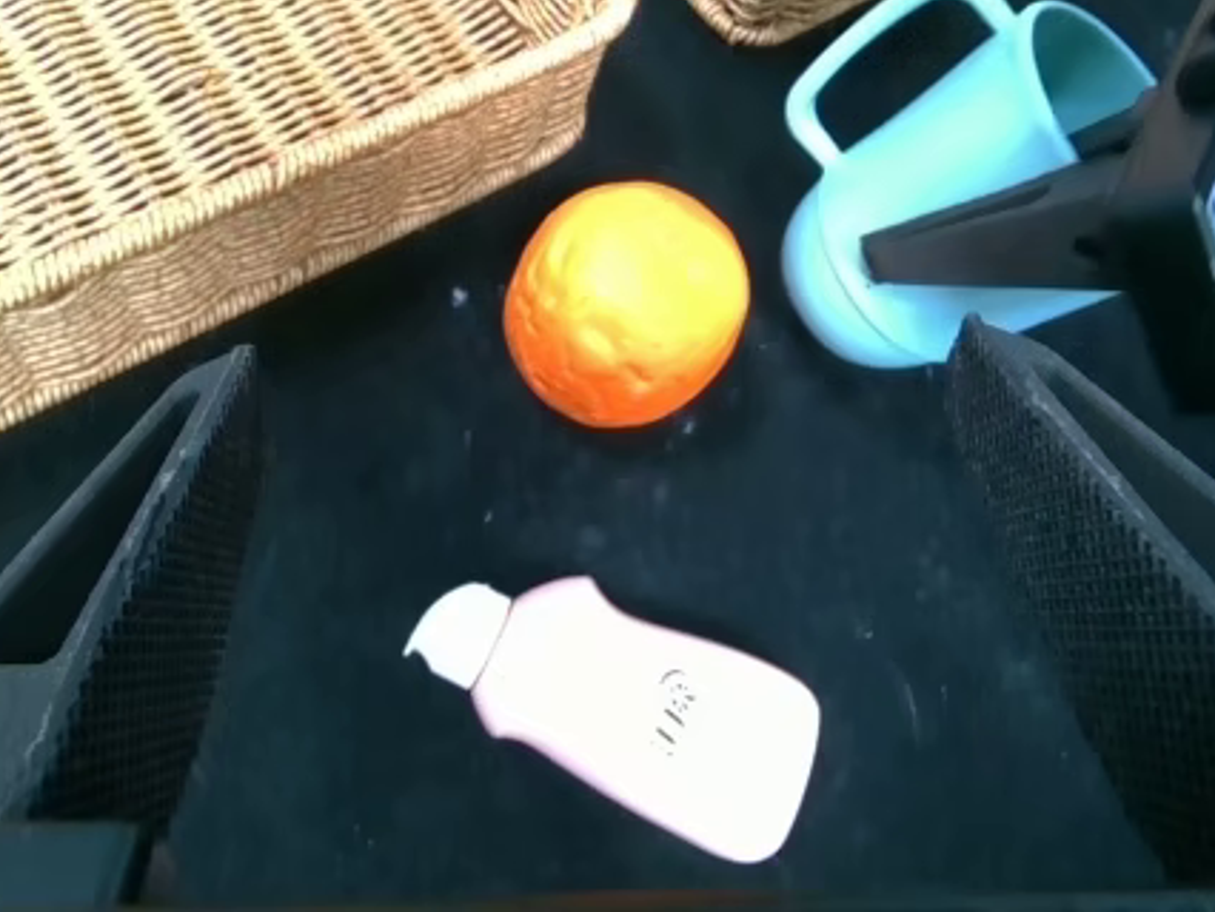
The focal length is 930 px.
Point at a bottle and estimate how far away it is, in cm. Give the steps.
Position in the image: (660, 713)
Edge pixels: (433, 606), (803, 791)
Size in pixels = sqrt((803 - 433)^2 + (791 - 606)^2) = 414 px
Real size ≈ 11.4 cm
Distance from the camera = focal length * real size / size in pixels = 930 * 11.4 / 414 = 25.6 cm
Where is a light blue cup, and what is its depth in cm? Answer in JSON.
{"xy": [1028, 84], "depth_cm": 22.5}
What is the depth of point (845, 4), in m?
0.401
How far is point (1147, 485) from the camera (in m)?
0.092
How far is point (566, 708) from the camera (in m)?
0.249
